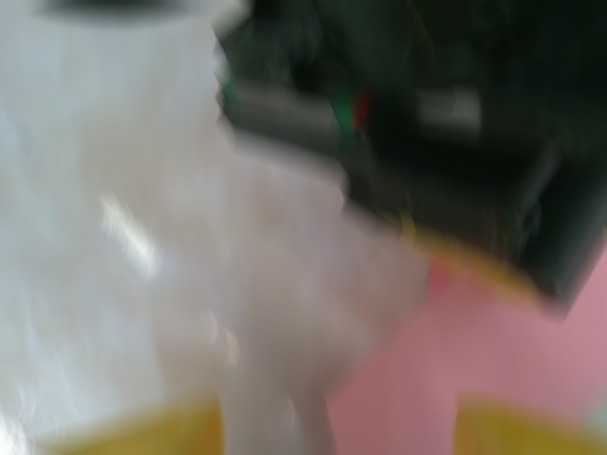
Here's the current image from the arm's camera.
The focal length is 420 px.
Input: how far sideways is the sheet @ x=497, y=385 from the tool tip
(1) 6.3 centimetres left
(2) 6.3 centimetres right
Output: 2
